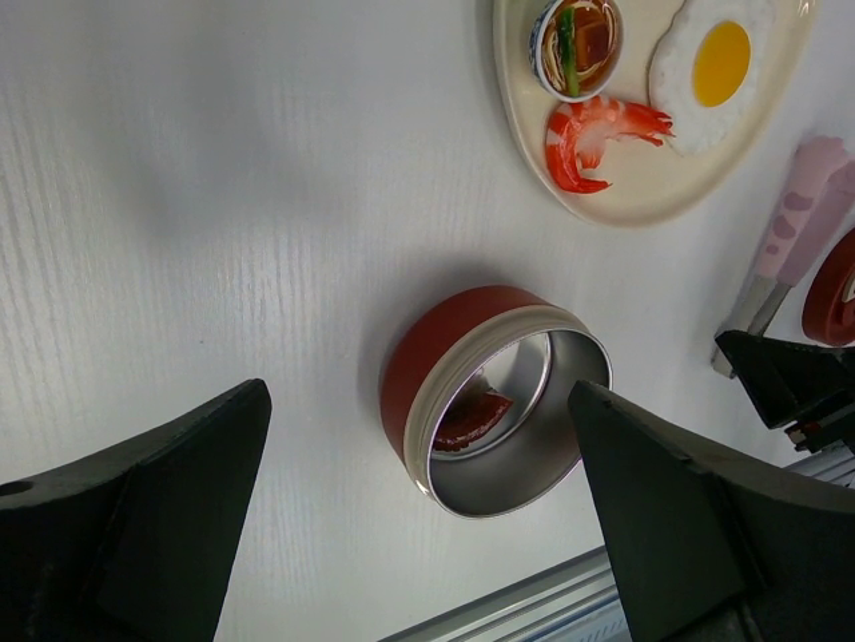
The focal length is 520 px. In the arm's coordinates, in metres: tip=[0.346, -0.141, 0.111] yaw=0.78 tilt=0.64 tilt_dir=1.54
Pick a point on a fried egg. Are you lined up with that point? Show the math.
Fried egg: pixel (708, 59)
Going straight down, the gripper lands at: (316, 282)
Error right in the image ≈ 0.205 m
Error up in the image ≈ 0.093 m
Image right, in the arm's axes = (cos(yaw), sin(yaw)) = (cos(0.78), sin(0.78)) = (0.711, 0.703)
Image up, in the arm's axes = (-sin(yaw), cos(yaw)) = (-0.703, 0.711)
Move = error right × image right + error up × image up = 0.205 × (0.711, 0.703) + 0.093 × (-0.703, 0.711) = (0.080, 0.210) m
Target = tip + move = (0.346, -0.141) + (0.080, 0.210) = (0.426, 0.069) m
Length of the move = √(0.080² + 0.210²) = 0.225 m
Lined up (within 0.02 m)? 0.225 ≥ 0.02, so no
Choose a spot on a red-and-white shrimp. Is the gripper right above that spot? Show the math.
Red-and-white shrimp: pixel (580, 127)
Going straight down, the gripper lands at: (316, 282)
Error right in the image ≈ 0.124 m
Error up in the image ≈ 0.063 m
Image right, in the arm's axes = (cos(yaw), sin(yaw)) = (cos(0.78), sin(0.78)) = (0.711, 0.703)
Image up, in the arm's axes = (-sin(yaw), cos(yaw)) = (-0.703, 0.711)
Move = error right × image right + error up × image up = 0.124 × (0.711, 0.703) + 0.063 × (-0.703, 0.711) = (0.044, 0.132) m
Target = tip + move = (0.346, -0.141) + (0.044, 0.132) = (0.390, -0.009) m
Length of the move = √(0.044² + 0.132²) = 0.139 m
Lined up (within 0.02 m)? 0.139 ≥ 0.02, so no
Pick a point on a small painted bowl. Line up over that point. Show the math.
Small painted bowl: pixel (541, 30)
Going straight down, the gripper lands at: (316, 282)
Error right in the image ≈ 0.089 m
Error up in the image ≈ 0.099 m
Image right, in the arm's axes = (cos(yaw), sin(yaw)) = (cos(0.78), sin(0.78)) = (0.711, 0.703)
Image up, in the arm's axes = (-sin(yaw), cos(yaw)) = (-0.703, 0.711)
Move = error right × image right + error up × image up = 0.089 × (0.711, 0.703) + 0.099 × (-0.703, 0.711) = (-0.006, 0.133) m
Target = tip + move = (0.346, -0.141) + (-0.006, 0.133) = (0.340, -0.008) m
Length of the move = √((-0.006)² + 0.133²) = 0.133 m
Lined up before the move (within 0.02 m)? 0.133 ≥ 0.02, so no
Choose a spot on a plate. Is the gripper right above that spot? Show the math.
Plate: pixel (657, 183)
Going straight down, the gripper lands at: (316, 282)
Error right in the image ≈ 0.197 m
Error up in the image ≈ 0.030 m
Image right, in the arm's axes = (cos(yaw), sin(yaw)) = (cos(0.78), sin(0.78)) = (0.711, 0.703)
Image up, in the arm's axes = (-sin(yaw), cos(yaw)) = (-0.703, 0.711)
Move = error right × image right + error up × image up = 0.197 × (0.711, 0.703) + 0.030 × (-0.703, 0.711) = (0.119, 0.160) m
Target = tip + move = (0.346, -0.141) + (0.119, 0.160) = (0.465, 0.019) m
Length of the move = √(0.119² + 0.160²) = 0.199 m
Lined up (within 0.02 m)? 0.199 ≥ 0.02, so no
